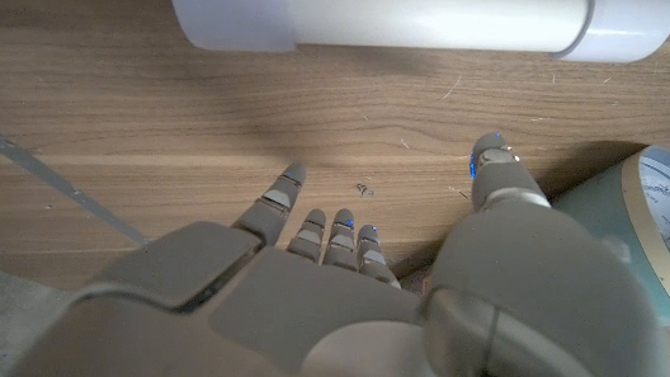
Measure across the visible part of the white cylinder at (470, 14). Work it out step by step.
Real size ≈ 13.4 cm
Edges: (290, 5), (584, 20)
Size in the image = sqrt((584 - 290)^2 + (20 - 5)^2) = 294 px
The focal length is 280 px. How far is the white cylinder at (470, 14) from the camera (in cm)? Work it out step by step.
Depth = focal length * real size / size in the image = 280 * 13.4 / 294 = 12.8 cm
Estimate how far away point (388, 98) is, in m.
0.193
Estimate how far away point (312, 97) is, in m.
0.187
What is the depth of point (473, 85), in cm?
19.0
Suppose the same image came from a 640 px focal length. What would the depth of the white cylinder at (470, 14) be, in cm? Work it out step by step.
Depth = focal length * real size / size in the image = 640 * 13.4 / 294 = 29.2 cm
